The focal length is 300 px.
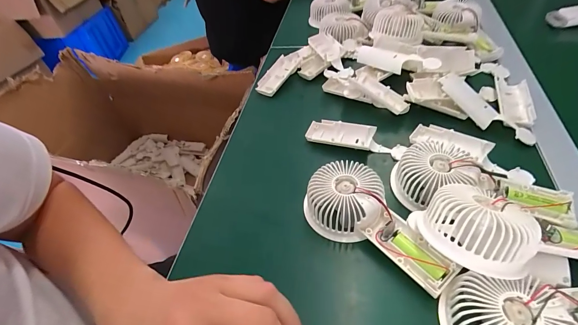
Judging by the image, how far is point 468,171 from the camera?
314mm

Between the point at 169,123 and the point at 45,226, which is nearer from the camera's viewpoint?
the point at 45,226

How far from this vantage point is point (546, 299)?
227mm

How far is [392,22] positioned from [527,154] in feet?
0.932

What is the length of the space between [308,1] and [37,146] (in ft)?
2.000

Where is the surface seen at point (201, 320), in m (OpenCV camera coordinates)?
(-0.055, 0.099, 0.191)

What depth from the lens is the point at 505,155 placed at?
1.195ft

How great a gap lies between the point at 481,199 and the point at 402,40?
33.2 cm

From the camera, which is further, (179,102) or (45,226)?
(179,102)

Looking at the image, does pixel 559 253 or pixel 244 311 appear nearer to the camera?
pixel 244 311

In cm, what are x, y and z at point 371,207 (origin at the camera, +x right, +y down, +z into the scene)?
(8.2, 4.4, 30.2)

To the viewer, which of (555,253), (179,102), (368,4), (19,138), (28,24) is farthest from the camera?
(28,24)

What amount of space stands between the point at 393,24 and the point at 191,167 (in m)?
0.810

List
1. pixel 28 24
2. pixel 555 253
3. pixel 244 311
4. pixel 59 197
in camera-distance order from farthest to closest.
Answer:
pixel 28 24 → pixel 59 197 → pixel 555 253 → pixel 244 311

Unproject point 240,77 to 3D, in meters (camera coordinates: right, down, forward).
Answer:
(-0.114, -0.199, 0.717)

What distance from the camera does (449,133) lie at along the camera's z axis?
0.385 metres

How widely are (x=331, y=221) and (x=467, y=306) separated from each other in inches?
5.24

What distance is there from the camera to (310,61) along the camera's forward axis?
1.764 feet

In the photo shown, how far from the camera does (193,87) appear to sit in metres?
0.808

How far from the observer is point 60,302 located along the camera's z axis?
0.976 feet

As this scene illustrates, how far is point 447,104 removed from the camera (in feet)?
1.346

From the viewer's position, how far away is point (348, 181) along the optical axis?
322mm

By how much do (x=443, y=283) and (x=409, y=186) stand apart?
104 millimetres
